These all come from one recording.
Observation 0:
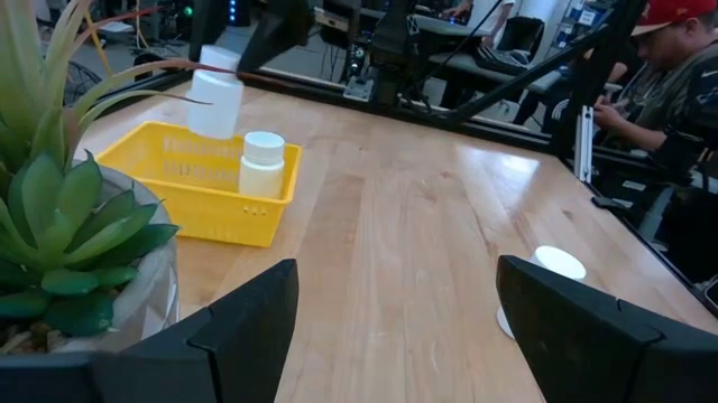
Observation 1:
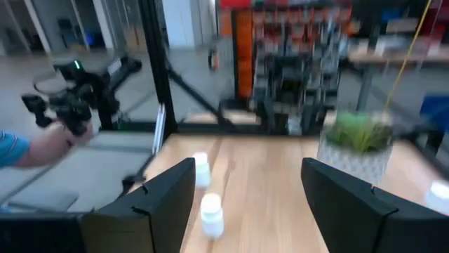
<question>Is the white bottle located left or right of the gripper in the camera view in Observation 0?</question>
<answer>left</answer>
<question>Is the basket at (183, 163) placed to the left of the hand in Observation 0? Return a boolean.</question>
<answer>true</answer>
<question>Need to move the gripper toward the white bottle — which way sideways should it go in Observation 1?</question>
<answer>left</answer>
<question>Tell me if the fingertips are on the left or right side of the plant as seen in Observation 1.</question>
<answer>left</answer>
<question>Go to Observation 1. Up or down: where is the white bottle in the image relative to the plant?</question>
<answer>down</answer>
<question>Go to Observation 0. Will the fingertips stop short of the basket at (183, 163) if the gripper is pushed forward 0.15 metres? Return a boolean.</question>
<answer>true</answer>
